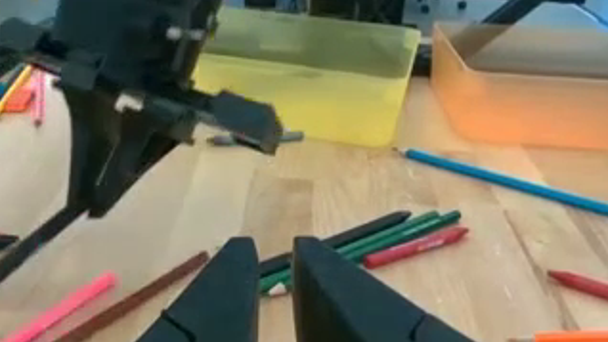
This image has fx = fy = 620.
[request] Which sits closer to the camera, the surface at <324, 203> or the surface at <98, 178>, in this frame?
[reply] The surface at <98, 178>.
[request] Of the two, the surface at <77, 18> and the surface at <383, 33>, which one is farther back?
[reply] The surface at <383, 33>.
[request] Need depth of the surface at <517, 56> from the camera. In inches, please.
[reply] 28.8 inches.
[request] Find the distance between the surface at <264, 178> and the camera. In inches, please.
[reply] 19.3 inches.
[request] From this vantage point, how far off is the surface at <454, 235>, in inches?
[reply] 17.0 inches.
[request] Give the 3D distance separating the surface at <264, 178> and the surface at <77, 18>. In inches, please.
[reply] 8.9 inches.
